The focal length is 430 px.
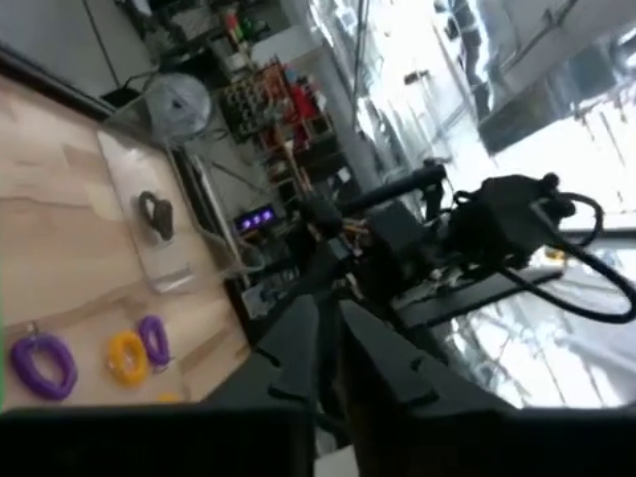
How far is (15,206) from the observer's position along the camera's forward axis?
0.39m

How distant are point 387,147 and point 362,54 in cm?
78.5

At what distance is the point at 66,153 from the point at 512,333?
12.226ft

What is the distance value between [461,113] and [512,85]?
1.661 feet

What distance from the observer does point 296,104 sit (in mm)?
3274

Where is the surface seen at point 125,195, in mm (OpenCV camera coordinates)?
(-281, -63, 608)

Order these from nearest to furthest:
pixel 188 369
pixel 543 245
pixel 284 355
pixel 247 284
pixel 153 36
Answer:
pixel 284 355 → pixel 543 245 → pixel 188 369 → pixel 247 284 → pixel 153 36

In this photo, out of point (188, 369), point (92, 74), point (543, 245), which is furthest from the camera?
point (92, 74)

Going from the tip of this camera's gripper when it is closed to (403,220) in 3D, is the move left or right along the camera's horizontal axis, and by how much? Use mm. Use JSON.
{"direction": "right", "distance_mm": 70}

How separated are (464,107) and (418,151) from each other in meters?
0.51

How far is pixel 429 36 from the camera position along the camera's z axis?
3.65 m

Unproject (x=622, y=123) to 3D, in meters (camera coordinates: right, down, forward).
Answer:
(1.722, -0.651, 2.524)

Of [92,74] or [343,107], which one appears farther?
[343,107]

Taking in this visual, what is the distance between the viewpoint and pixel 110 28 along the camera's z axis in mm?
2554

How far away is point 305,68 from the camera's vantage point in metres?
3.51

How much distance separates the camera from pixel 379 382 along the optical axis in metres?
0.07

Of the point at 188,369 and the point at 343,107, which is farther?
the point at 343,107

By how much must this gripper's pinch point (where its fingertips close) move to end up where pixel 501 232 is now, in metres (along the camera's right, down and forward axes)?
(0.132, -0.024, 0.217)

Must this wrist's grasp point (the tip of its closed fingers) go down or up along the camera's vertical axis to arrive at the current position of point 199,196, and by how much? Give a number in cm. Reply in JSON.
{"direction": "up", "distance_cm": 10.6}

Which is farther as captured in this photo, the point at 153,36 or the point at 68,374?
the point at 153,36

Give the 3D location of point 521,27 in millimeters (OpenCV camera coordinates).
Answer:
(1354, -1412, 2938)

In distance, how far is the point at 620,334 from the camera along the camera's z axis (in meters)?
3.35

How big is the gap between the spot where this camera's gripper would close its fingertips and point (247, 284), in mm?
883

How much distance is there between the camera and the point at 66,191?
0.48 meters

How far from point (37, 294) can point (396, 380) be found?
0.40 m

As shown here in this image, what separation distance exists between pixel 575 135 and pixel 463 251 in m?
2.98

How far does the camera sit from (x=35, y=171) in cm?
43.6
